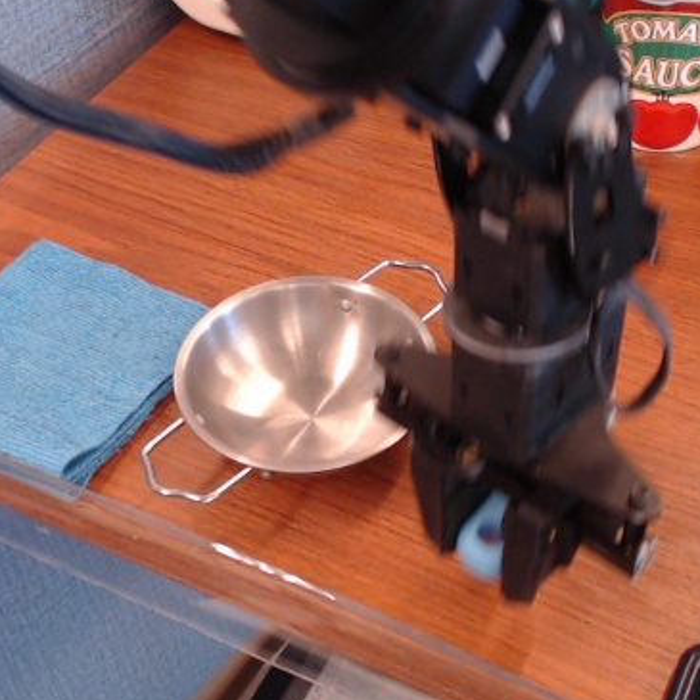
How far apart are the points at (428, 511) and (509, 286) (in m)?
0.108
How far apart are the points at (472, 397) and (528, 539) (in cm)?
4.8
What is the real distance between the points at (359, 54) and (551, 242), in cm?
10.0
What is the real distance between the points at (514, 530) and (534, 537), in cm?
0.7
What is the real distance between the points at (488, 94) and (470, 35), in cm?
3.7
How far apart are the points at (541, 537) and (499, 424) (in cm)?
3.7
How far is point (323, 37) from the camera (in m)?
0.197
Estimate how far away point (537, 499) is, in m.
0.341
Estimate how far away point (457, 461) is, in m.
0.363
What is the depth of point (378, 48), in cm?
19.1
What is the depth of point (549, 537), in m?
0.338
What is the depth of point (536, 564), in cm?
34.9
